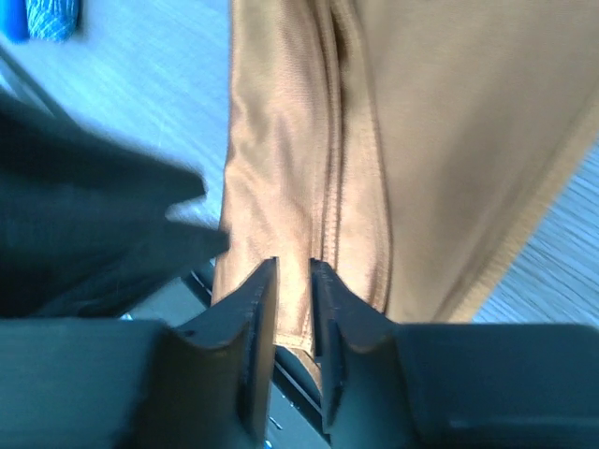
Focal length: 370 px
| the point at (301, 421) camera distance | 26.1 centimeters |
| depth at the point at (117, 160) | 14.0 centimeters |
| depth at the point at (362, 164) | 18.3 centimeters |
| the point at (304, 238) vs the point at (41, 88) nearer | the point at (304, 238) |
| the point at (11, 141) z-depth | 11.7 centimeters |
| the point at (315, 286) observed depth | 11.2 centimeters |
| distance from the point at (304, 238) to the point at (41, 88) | 37.6 centimeters |
